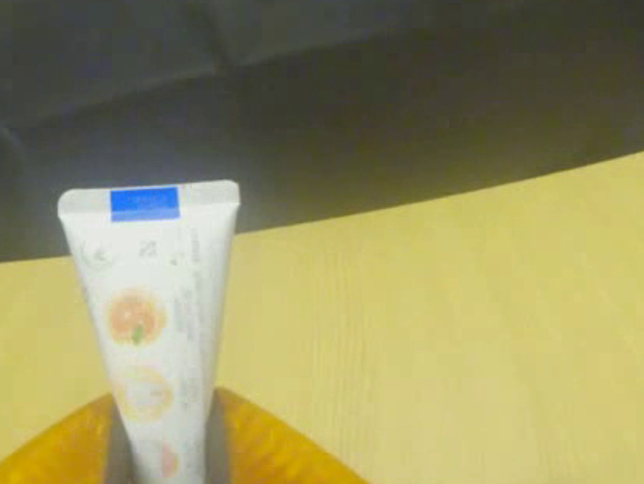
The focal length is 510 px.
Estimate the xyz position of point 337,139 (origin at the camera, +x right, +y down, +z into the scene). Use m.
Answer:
(0.018, -0.108, 0.479)

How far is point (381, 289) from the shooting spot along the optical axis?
0.40 metres

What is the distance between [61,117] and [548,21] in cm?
50.7

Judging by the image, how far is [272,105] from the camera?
1.529ft

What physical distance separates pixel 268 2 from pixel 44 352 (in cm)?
41.3

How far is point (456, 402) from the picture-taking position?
28.1cm

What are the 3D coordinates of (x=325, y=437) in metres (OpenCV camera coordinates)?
(0.009, 0.123, 0.272)

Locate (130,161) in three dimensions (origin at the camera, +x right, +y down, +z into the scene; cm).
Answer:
(-20.1, -9.8, 51.2)

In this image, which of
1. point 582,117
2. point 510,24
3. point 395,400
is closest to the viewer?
point 395,400

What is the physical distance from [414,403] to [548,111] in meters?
0.33

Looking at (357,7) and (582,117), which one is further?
(582,117)

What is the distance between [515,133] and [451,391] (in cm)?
29.0

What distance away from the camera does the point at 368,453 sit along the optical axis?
25.8 cm

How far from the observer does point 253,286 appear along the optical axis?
0.44m

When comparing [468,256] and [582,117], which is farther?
[582,117]

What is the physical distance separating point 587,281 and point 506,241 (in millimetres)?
90

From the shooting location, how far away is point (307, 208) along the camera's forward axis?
52.3cm

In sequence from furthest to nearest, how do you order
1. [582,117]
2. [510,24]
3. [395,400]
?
[582,117]
[510,24]
[395,400]

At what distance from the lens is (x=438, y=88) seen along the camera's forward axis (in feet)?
1.45

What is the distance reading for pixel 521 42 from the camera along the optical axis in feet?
1.35

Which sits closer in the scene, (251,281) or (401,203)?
(251,281)

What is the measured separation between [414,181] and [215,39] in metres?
0.24

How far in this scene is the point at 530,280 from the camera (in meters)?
0.36
